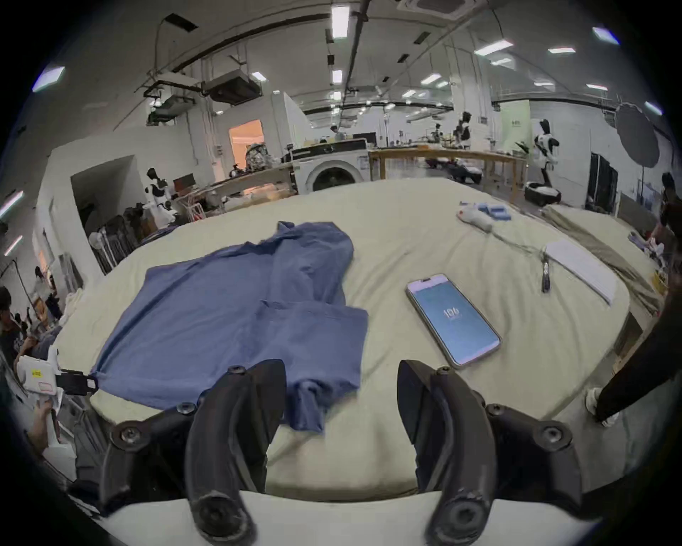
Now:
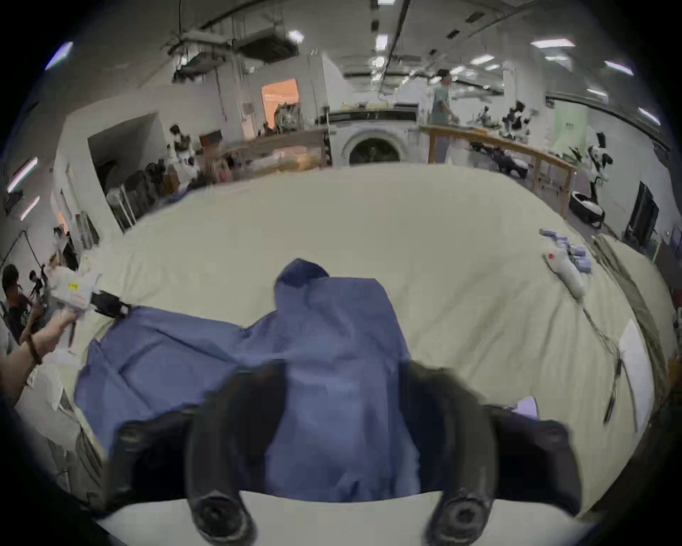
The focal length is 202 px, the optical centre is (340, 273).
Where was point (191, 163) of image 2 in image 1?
[168, 207]
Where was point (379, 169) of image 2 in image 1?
[336, 189]
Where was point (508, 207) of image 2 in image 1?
[434, 194]
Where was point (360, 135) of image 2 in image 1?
[320, 167]
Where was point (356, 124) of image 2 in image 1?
[316, 157]
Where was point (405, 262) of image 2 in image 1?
[348, 231]
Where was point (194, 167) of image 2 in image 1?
[171, 210]
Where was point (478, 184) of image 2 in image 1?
[413, 186]
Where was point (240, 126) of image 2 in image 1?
[211, 169]
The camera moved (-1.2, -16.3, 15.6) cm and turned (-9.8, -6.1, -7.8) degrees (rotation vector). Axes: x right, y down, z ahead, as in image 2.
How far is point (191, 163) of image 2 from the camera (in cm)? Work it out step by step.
In image 1: (168, 207)
Lens distortion: too large to triangulate
Estimated depth: about 271.7 cm
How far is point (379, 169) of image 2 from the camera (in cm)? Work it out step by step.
In image 1: (336, 189)
Lens distortion: too large to triangulate
Estimated depth: about 71.0 cm
